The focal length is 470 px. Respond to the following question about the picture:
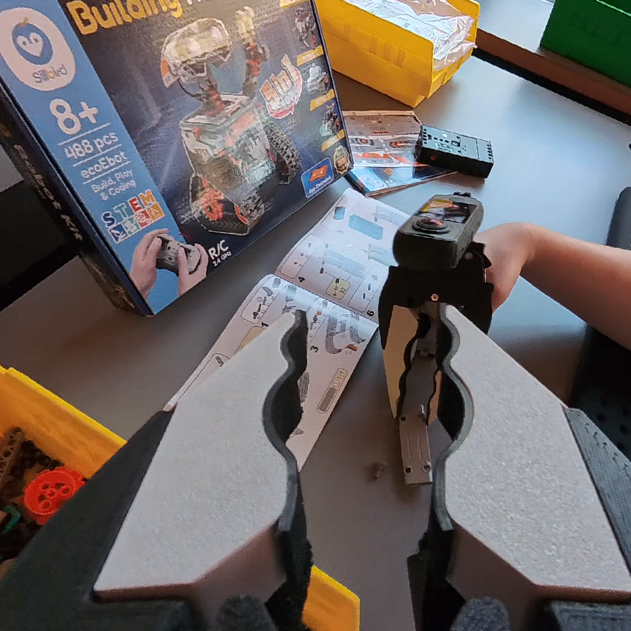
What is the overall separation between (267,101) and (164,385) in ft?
0.937

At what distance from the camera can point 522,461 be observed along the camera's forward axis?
75mm

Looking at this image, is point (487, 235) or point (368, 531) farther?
point (487, 235)

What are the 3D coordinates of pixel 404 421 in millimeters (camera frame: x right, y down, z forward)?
(83, 98, 412)

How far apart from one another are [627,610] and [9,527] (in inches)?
14.53

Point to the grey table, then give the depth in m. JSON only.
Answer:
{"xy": [542, 170], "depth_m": 0.708}

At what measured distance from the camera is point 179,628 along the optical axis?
0.200 ft

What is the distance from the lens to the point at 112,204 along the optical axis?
391mm

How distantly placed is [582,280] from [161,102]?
410 mm

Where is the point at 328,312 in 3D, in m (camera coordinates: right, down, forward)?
(0.016, -0.001, 0.467)

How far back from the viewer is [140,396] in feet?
1.344

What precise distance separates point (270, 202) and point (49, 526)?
45.6 cm

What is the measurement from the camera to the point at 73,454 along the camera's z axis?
333 mm

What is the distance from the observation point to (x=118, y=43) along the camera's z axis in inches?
14.90

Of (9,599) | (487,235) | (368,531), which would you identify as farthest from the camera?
(487,235)

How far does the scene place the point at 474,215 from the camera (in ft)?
1.150

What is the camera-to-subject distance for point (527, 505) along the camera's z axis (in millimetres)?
68

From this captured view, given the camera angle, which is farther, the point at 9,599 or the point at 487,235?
the point at 487,235
